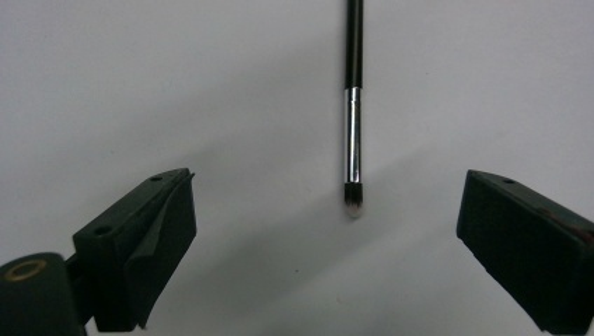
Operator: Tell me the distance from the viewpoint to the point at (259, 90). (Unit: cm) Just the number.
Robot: 13.6
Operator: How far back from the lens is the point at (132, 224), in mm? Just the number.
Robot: 64
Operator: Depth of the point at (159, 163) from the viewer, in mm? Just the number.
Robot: 131
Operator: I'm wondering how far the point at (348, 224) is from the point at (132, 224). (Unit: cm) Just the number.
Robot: 8.7
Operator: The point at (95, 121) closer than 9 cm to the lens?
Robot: No
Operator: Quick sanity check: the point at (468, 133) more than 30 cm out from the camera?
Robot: No
